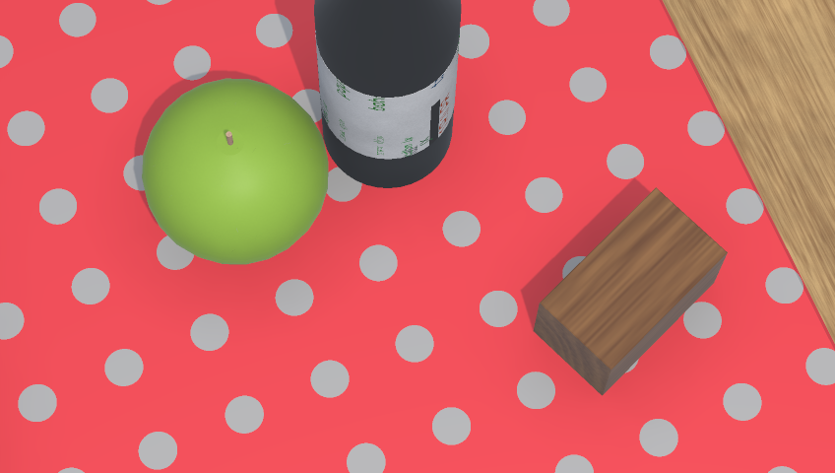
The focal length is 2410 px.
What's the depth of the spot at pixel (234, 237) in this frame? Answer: 1037 millimetres
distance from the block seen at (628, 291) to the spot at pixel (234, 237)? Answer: 171 millimetres
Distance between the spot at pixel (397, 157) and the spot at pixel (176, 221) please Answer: 102 millimetres
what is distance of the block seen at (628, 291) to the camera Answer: 1041 millimetres
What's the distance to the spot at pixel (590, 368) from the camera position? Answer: 1055 millimetres
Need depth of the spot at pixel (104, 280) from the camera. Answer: 1088 millimetres
